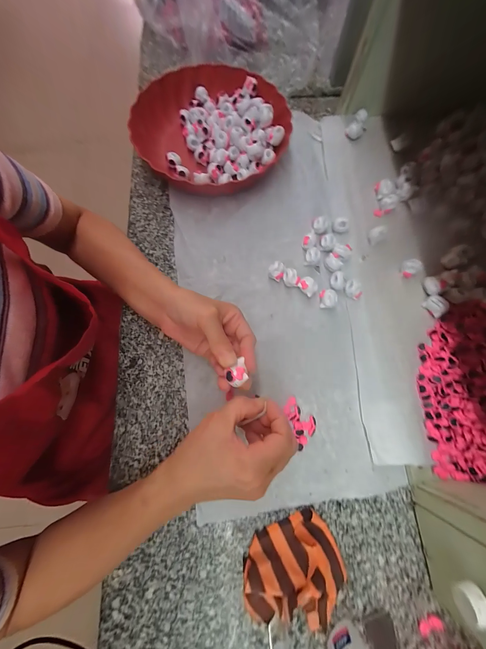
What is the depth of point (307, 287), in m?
0.33
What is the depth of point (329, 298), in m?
0.33
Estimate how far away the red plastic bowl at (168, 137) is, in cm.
39.8
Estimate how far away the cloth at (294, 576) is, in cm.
25.0
